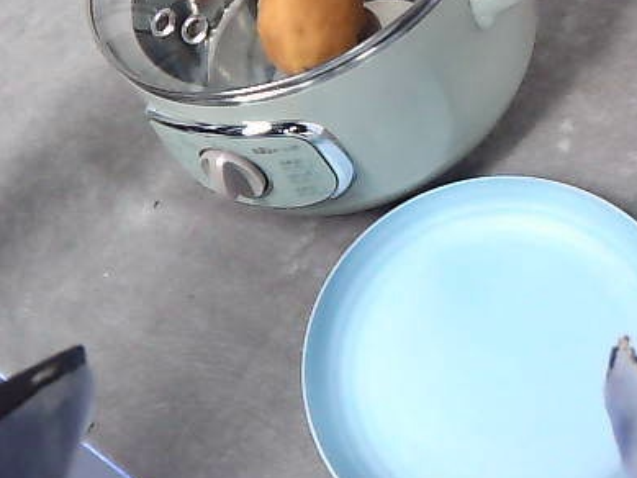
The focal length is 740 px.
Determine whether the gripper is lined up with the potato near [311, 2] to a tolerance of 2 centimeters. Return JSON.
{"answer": false}
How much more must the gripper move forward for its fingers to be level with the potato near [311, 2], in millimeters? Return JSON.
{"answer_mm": 327}
